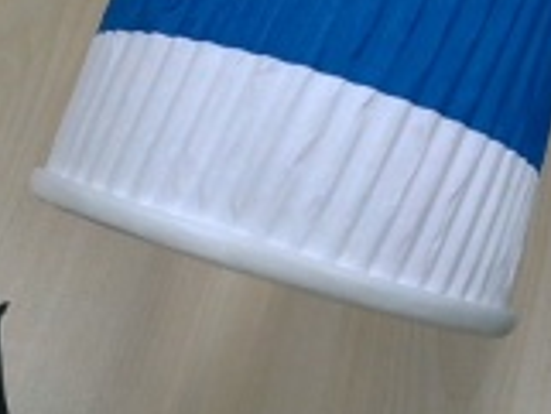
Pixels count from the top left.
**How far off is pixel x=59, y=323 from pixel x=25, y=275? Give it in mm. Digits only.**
18

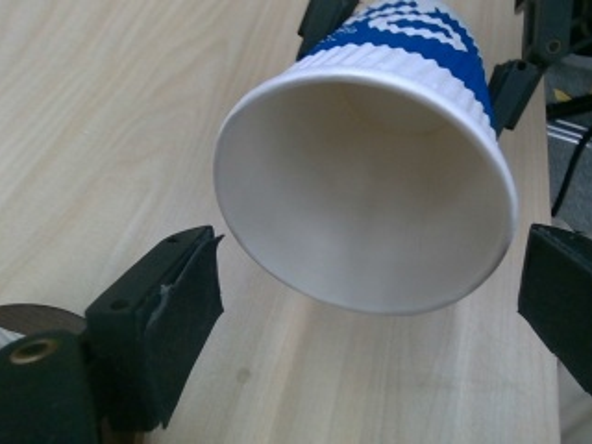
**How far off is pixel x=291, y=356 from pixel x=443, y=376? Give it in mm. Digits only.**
74

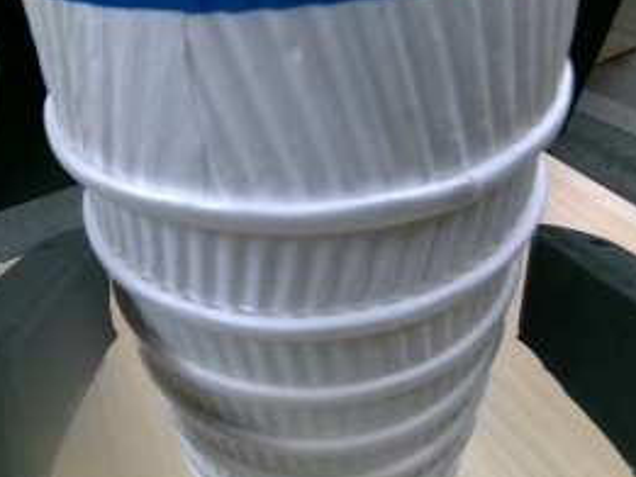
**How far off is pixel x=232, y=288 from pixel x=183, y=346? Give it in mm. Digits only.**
16

